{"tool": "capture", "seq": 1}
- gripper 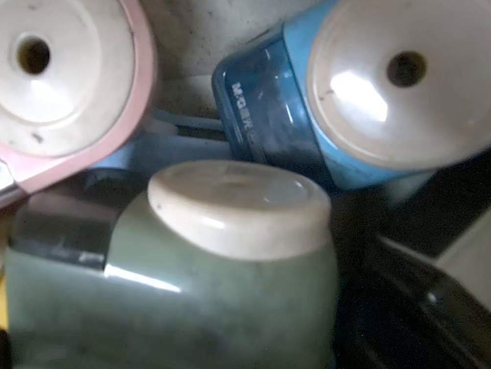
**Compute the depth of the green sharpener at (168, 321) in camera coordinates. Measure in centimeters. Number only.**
7.2

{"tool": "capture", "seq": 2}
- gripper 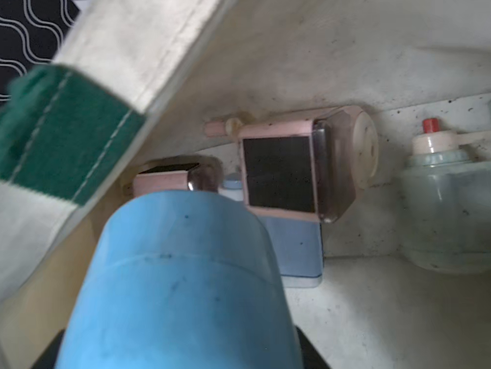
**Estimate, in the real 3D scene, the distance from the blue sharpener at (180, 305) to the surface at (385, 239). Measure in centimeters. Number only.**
24.3

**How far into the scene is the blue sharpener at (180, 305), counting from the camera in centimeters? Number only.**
6.6

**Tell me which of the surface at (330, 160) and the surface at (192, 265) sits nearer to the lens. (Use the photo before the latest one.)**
surface at (192, 265)

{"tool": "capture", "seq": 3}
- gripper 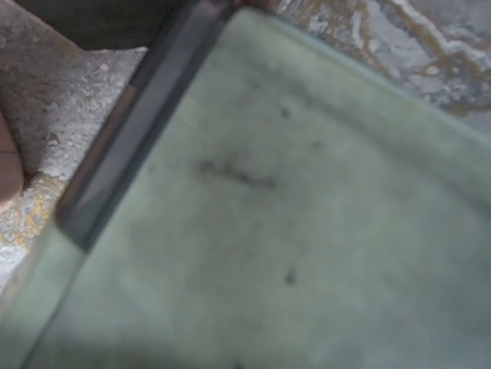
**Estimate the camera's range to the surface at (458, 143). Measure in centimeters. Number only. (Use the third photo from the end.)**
8.4

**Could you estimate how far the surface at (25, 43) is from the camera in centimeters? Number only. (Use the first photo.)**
6.9

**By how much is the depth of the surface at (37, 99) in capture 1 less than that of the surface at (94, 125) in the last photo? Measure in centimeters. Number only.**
2.7

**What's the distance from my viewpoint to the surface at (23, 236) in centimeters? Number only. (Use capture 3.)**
10.2

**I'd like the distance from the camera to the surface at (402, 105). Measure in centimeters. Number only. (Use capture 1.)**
8.4

